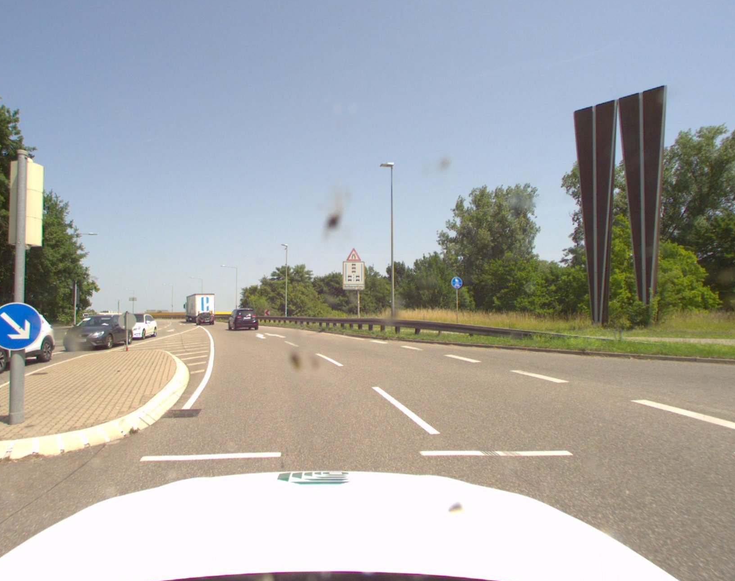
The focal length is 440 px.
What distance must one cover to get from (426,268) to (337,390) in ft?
210

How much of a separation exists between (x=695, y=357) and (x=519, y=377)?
195 inches

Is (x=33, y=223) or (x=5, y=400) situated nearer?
(x=5, y=400)

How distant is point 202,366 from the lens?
11.1 metres

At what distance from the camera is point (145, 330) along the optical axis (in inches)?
904

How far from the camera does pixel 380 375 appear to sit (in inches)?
364

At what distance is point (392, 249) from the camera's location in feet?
72.6

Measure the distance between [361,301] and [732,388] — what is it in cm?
6035

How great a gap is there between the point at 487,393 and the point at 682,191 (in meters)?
82.3

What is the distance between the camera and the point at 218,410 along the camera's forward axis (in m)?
6.15

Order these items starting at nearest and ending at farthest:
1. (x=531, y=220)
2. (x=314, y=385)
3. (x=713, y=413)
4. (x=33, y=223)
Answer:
1. (x=713, y=413)
2. (x=314, y=385)
3. (x=33, y=223)
4. (x=531, y=220)

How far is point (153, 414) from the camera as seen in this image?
571cm

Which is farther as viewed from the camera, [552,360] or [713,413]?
[552,360]

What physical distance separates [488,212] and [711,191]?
28949mm

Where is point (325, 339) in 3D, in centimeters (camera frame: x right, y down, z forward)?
(-197, 213, 1904)

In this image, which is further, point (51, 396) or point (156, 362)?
point (156, 362)

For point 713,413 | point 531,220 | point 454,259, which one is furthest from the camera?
point 531,220

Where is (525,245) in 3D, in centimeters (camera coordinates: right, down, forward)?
(2643, -750, 8089)

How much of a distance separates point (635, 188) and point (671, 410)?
21214 mm

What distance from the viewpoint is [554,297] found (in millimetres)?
69509

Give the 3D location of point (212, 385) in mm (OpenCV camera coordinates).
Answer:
(-3130, 1865, 8310)

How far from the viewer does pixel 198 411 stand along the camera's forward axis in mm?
6143

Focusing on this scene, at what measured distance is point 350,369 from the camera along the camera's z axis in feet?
32.9
